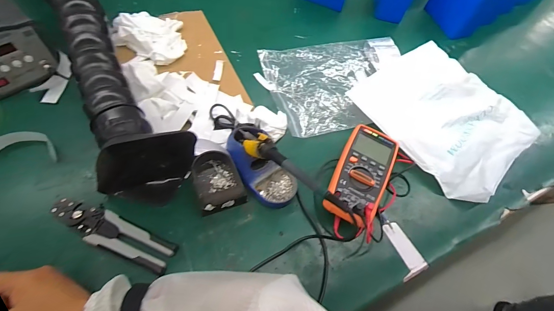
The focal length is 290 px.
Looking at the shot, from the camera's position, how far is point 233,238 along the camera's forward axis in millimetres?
465

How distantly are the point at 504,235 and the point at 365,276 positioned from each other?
1.153 m

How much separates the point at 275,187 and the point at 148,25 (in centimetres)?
46.0

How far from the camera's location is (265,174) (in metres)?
0.513

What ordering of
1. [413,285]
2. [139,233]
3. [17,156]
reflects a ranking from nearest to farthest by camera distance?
[139,233]
[17,156]
[413,285]

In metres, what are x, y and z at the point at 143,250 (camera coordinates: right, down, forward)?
(-0.192, 0.137, 0.426)

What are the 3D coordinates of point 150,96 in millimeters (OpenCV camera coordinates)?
(-238, -112, 554)

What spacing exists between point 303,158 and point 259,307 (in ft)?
0.916

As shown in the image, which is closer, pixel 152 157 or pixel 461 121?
pixel 152 157

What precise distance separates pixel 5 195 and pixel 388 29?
2.957 ft

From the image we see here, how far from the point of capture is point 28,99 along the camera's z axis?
1.716 ft

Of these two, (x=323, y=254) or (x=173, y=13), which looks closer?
(x=323, y=254)

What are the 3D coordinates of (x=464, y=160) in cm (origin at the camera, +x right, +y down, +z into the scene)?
(36.1, 1.0, 56.6)

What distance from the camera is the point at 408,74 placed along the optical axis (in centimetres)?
65.4

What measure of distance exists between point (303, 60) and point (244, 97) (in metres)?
0.173

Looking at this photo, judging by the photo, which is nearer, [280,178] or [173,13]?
[280,178]

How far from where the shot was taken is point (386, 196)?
1.775ft

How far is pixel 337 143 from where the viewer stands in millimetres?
582

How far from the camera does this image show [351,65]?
2.154ft

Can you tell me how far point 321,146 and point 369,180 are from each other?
4.72 inches

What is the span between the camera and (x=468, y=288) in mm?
1121

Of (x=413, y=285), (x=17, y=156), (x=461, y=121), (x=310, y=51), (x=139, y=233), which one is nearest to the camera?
(x=139, y=233)

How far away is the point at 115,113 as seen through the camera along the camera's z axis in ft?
1.405
